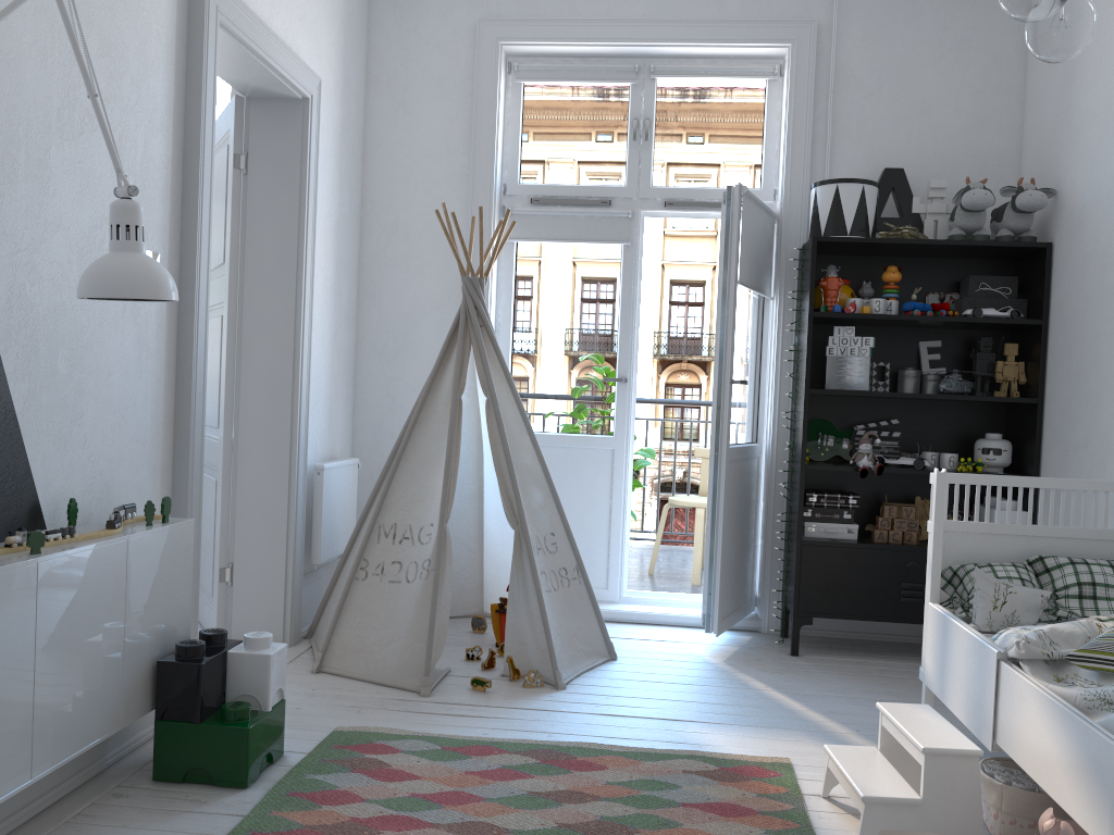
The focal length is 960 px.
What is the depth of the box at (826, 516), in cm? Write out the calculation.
Opposite edges: (802, 514), (855, 515)
Real size ≈ 22.2 cm
Size in the image = √((855 - 802)² + (515 - 514)²) = 53 px
Depth = focal length × real size / size in the image = 960 × 22.2 / 53 = 402.1 cm
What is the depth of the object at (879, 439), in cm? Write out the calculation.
Opposite edges: (850, 451), (900, 451)
Real size ≈ 21.1 cm
Size in the image = 900 - 850 = 50 px
Depth = focal length × real size / size in the image = 960 × 21.1 / 50 = 405.1 cm
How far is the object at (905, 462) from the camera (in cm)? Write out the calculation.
Opposite edges: (879, 458), (931, 464)
Real size ≈ 21.4 cm
Size in the image = √((931 - 879)² + (464 - 458)²) = 52 px
Depth = focal length × real size / size in the image = 960 × 21.4 / 52 = 395.1 cm
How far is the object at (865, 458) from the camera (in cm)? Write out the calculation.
Opposite edges: (865, 433), (865, 478)
Real size ≈ 17.6 cm
Size in the image = 478 - 433 = 45 px
Depth = focal length × real size / size in the image = 960 × 17.6 / 45 = 375.5 cm
